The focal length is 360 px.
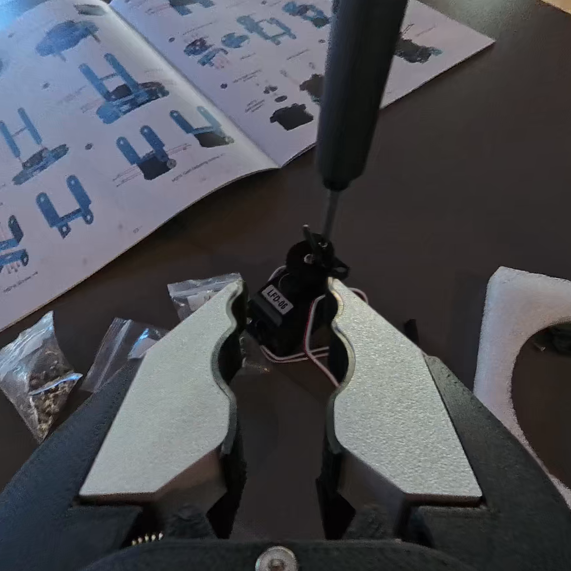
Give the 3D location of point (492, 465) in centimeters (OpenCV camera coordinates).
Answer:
(3.9, 3.4, 6.5)

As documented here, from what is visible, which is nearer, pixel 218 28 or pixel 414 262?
pixel 414 262

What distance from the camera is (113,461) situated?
6.6 centimetres

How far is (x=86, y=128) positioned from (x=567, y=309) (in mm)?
320

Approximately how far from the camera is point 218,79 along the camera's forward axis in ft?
0.989

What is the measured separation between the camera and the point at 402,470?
0.064 meters

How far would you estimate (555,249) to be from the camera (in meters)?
0.204

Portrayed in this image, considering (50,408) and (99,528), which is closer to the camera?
(99,528)

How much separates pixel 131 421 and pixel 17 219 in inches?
9.10

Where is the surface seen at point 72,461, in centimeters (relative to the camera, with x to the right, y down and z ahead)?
(-4.0, 3.4, 6.7)

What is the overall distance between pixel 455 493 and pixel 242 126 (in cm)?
26.6

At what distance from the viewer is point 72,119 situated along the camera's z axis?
0.916ft

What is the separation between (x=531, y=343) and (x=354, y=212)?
119mm

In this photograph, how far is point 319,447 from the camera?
159 mm

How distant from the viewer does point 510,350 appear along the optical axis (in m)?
0.166

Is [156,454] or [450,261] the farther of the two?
[450,261]

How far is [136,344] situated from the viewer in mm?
191
